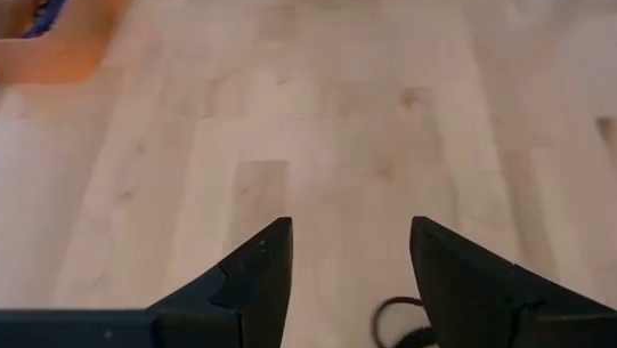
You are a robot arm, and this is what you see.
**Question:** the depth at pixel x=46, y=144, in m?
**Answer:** approximately 0.375 metres

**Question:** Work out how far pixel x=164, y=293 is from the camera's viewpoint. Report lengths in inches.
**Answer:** approximately 11.5 inches

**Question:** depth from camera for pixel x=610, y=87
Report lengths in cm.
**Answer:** approximately 34.3 centimetres

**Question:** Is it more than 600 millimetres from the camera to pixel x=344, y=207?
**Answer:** no

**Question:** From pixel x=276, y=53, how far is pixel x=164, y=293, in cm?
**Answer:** approximately 26.4 centimetres

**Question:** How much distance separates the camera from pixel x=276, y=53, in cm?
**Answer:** approximately 40.4 centimetres

